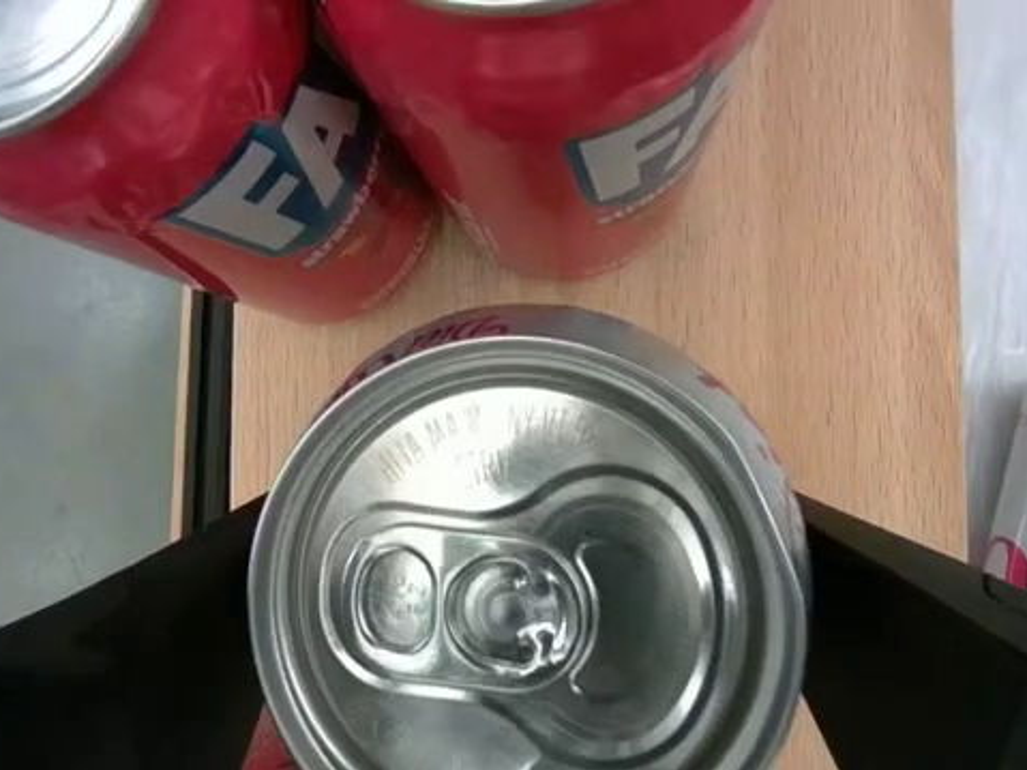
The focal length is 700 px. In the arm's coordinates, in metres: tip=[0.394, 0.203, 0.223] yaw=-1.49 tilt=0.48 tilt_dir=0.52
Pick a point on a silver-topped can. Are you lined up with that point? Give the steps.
Silver-topped can: at (526, 580)
Spot straight below the gripper: (518, 513)
Offset right in the image ~ 0.006 m
Offset up in the image ~ -0.004 m
Image right, in the arm's axes = (cos(yaw), sin(yaw)) = (cos(-1.49), sin(-1.49)) = (0.081, -0.997)
Image up, in the arm's axes = (-sin(yaw), cos(yaw)) = (0.997, 0.081)
Move = offset right * image right + offset up * image up = 0.006 * (0.081, -0.997) + (-0.004) * (0.997, 0.081) = (-0.004, -0.006) m
Goal = tip + move = (0.394, 0.203) + (-0.004, -0.006) = (0.390, 0.197) m
Length of the move = sqrt((-0.004)**2 + (-0.006)**2) = 0.007 m
Lined up (within 0.02 m)? 0.007 < 0.02, so yes
